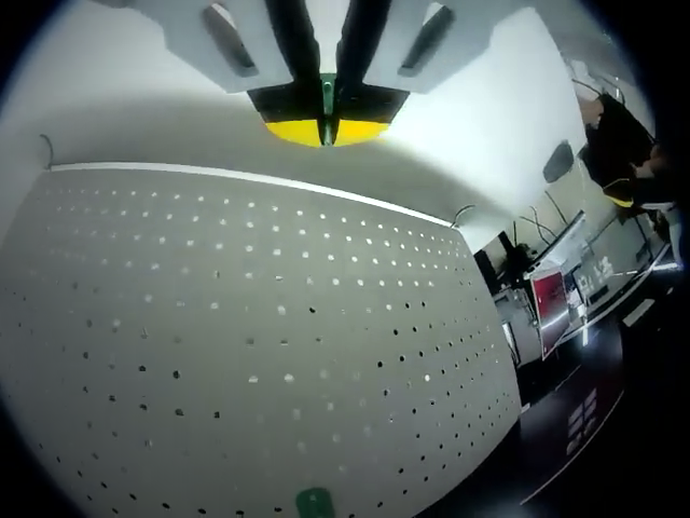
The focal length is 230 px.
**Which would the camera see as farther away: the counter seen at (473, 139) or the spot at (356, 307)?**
counter seen at (473, 139)

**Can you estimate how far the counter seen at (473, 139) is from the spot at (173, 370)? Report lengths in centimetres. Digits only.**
38.7

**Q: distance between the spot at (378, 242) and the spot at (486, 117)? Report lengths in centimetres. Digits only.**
22.0

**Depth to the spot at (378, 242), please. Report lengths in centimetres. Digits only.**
25.8

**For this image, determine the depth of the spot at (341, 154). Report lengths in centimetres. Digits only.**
23.8

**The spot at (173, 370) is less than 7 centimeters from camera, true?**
no

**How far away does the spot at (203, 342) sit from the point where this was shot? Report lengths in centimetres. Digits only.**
12.7

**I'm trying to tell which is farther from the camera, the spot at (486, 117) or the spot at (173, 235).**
spot at (486, 117)

